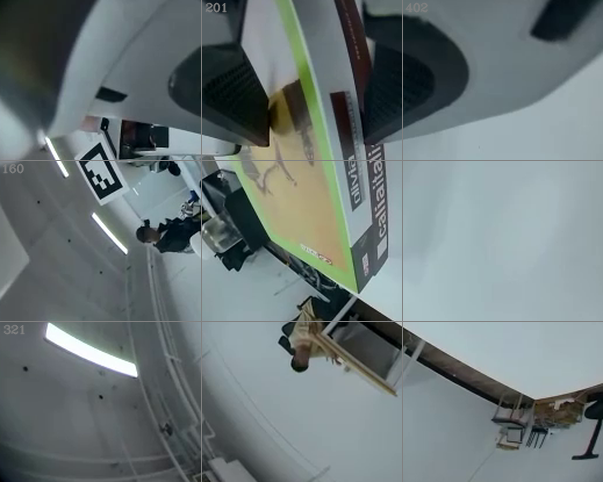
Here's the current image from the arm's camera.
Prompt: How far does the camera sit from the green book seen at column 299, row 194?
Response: Roughly 136 mm.

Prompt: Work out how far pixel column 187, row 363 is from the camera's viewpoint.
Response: It's roughly 2679 mm from the lens.

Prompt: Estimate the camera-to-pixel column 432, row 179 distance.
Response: About 101 mm.

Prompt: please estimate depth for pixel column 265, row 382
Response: Roughly 2322 mm from the viewpoint.

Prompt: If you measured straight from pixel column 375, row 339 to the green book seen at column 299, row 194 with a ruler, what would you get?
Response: About 2996 mm.

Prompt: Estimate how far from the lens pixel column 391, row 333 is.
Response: 2211 mm from the camera.

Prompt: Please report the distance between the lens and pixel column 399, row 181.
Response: It's 122 mm away.

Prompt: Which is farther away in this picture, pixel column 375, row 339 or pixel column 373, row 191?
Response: That's pixel column 375, row 339.

